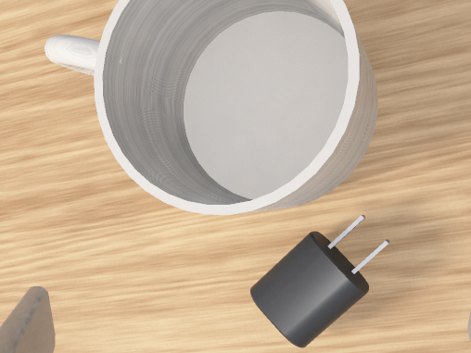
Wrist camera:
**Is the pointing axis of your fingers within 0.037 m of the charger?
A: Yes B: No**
B: No

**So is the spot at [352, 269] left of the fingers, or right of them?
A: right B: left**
A: right

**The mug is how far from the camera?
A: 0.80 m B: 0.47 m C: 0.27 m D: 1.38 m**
C: 0.27 m

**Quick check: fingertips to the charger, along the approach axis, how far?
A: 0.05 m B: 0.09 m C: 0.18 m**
B: 0.09 m

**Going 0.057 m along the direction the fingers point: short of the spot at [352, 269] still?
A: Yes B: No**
A: Yes

